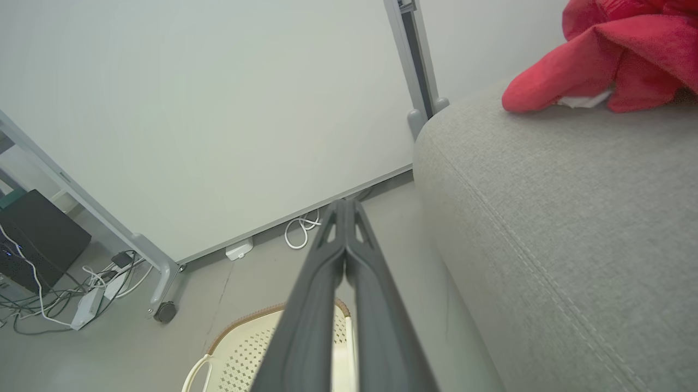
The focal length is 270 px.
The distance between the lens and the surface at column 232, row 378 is 50.4 cm.
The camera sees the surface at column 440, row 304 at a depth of 54.5 cm.
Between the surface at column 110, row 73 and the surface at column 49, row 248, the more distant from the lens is the surface at column 49, row 248.
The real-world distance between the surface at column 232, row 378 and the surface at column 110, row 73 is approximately 73.1 cm.
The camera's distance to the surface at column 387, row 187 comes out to 91.4 cm.
